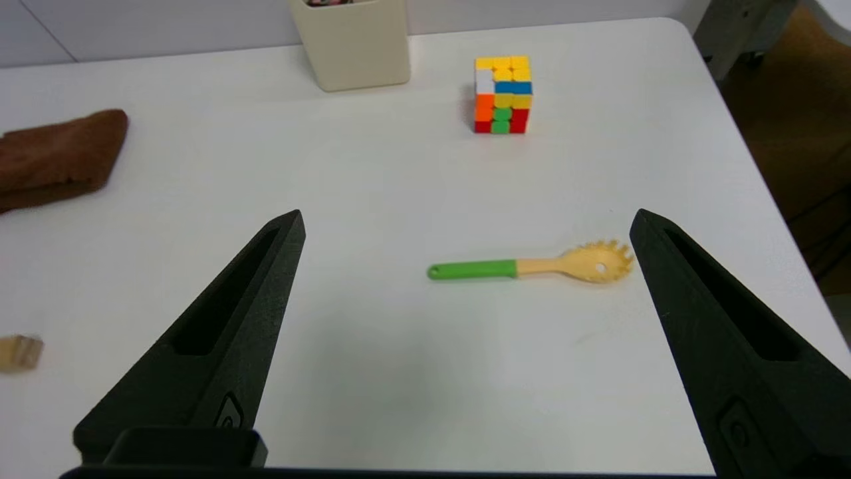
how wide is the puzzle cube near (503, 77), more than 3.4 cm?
yes
